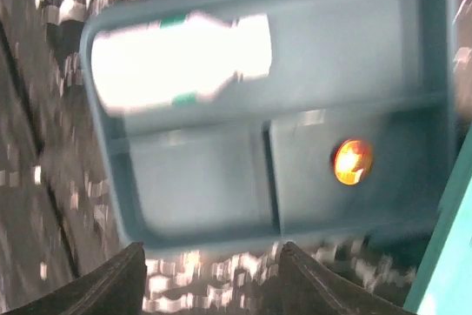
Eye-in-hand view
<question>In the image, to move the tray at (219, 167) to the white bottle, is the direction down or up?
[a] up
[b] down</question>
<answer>a</answer>
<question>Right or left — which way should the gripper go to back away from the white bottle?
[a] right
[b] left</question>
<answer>a</answer>
